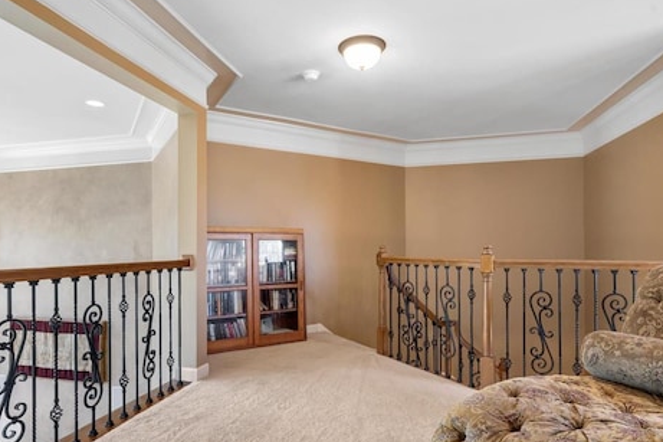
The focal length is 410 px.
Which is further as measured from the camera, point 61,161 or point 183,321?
point 61,161

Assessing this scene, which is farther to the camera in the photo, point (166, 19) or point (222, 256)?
point (222, 256)

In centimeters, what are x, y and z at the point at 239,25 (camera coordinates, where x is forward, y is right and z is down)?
(251, -57, -119)

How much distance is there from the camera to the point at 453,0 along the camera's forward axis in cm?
233

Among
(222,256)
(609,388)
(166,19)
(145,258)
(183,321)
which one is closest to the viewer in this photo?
(609,388)

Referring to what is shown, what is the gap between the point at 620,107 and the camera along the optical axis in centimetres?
400

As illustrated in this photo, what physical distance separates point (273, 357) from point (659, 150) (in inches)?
145

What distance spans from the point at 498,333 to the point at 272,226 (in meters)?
2.93

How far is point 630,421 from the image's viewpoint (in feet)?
3.90

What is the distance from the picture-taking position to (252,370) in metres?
3.16

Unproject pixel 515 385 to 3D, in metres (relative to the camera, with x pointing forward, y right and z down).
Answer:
(1.46, 0.66, 0.59)

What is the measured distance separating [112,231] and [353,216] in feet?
9.63

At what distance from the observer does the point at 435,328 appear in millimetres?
4502

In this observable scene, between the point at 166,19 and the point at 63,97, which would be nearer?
the point at 166,19

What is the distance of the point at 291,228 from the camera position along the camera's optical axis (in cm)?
438

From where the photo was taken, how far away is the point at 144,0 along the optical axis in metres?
2.25

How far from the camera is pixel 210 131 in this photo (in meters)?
4.14

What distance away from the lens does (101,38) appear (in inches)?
87.7

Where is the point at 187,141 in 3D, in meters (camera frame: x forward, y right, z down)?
(3.16, -1.13, -0.61)

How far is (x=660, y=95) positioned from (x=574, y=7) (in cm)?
167

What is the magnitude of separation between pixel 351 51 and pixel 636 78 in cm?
243

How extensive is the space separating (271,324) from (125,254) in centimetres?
214

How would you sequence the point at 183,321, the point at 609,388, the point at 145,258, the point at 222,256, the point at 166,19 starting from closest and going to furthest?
the point at 609,388, the point at 166,19, the point at 183,321, the point at 222,256, the point at 145,258
